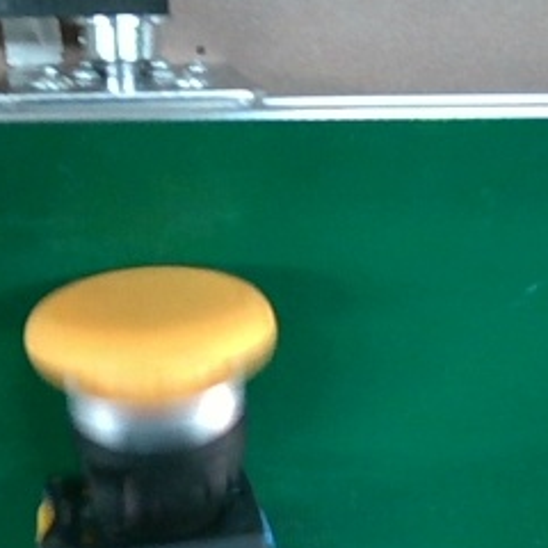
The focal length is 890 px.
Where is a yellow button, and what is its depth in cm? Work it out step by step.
Location: (151, 334)
Edge pixels: (26, 337), (275, 337)
Size in pixels = 275 - 26 = 249 px
True size ≈ 3.7 cm
Distance = focal length * true size / size in pixels = 890 * 3.7 / 249 = 13.2 cm
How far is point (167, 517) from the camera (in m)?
0.13
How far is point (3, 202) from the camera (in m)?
0.15
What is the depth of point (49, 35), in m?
0.19
